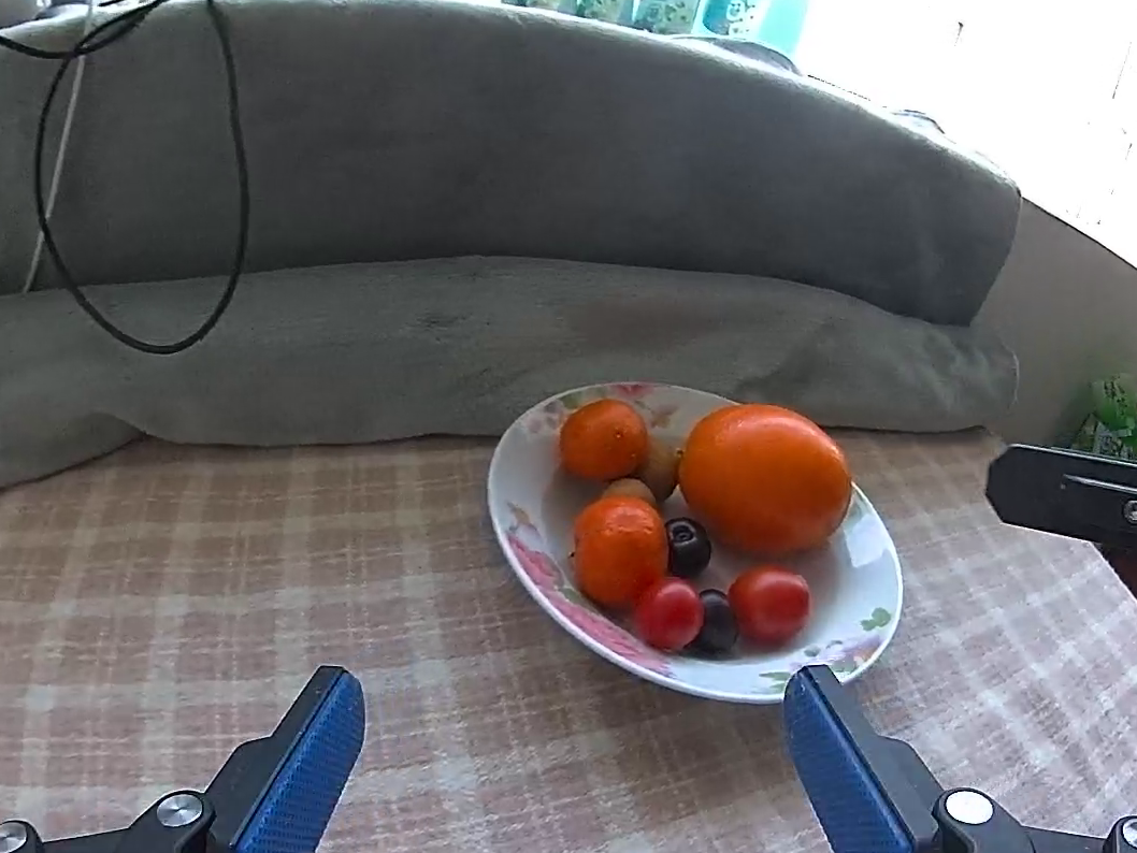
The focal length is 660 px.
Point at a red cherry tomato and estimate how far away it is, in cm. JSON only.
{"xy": [768, 596], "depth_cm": 24.0}
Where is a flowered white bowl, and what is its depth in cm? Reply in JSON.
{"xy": [852, 577], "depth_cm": 26.9}
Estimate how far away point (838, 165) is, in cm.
33.2
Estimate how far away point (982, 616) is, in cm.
30.2
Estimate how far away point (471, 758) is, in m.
0.200
